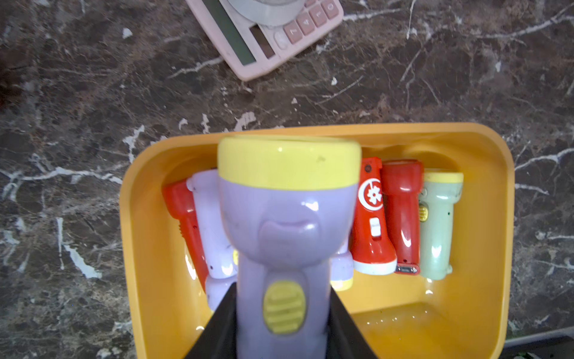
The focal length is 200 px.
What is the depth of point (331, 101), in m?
0.238
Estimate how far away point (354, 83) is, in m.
0.239
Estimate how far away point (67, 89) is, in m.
0.209
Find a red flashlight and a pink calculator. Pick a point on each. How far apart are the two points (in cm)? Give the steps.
Red flashlight: at (401, 173), depth ≈ 21.2 cm
Pink calculator: at (254, 48), depth ≈ 19.8 cm
Offset across the image ≈ 19.2 cm
Depth offset = 21.2 − 19.8 = 1.4 cm
Straight-line distance = √(offset across the image² + depth offset²) = √(19.2² + 1.4²) = 19.3 cm
